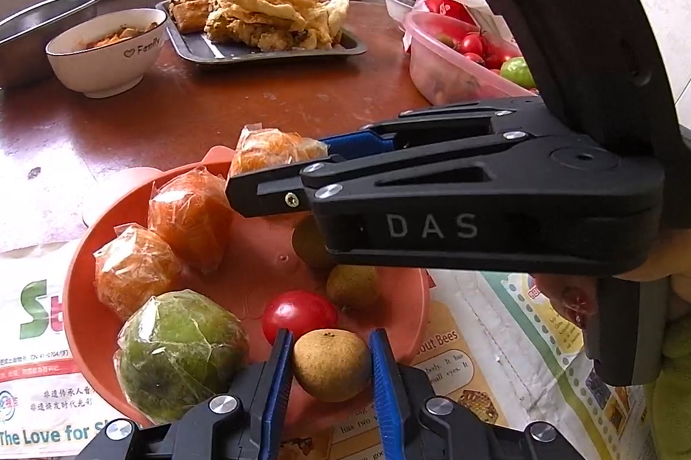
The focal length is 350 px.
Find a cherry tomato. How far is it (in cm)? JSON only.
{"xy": [299, 316], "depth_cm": 12.9}
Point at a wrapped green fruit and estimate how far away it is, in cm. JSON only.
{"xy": [181, 352], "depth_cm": 8.8}
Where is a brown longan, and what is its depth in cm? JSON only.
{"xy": [331, 364], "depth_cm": 10.4}
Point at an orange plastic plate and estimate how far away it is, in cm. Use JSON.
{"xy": [77, 293], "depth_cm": 11.3}
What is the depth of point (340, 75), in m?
0.31
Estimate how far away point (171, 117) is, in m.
0.23
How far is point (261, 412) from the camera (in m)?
0.08
